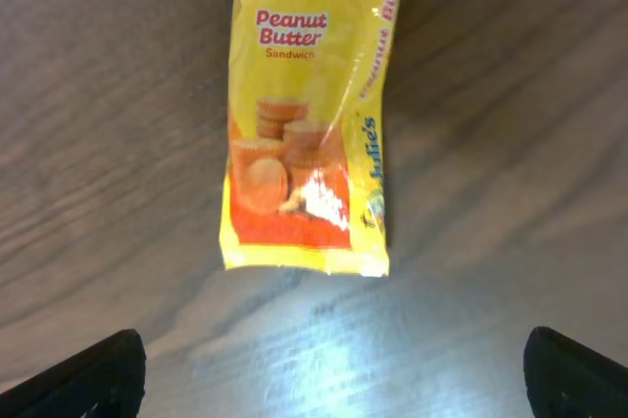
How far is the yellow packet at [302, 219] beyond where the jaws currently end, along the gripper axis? Around 5.6 cm forward.
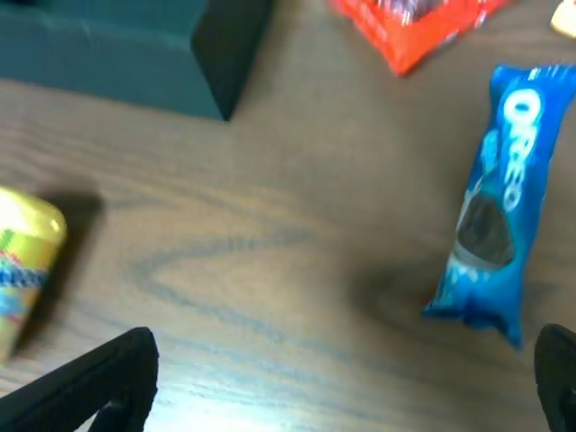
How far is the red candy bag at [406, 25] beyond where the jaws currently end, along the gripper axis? Around 24.1 cm forward.
